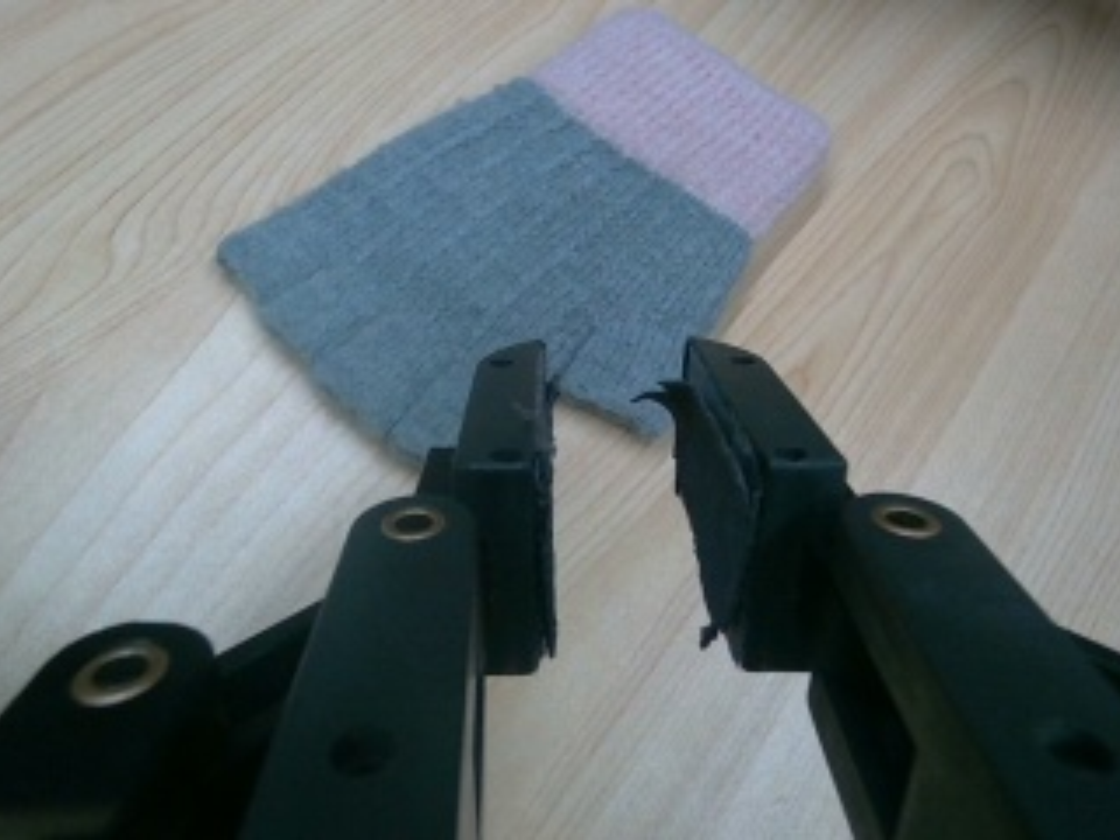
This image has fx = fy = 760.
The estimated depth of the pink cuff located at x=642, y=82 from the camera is 21.6 centimetres.
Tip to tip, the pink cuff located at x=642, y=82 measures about 7.8 centimetres.
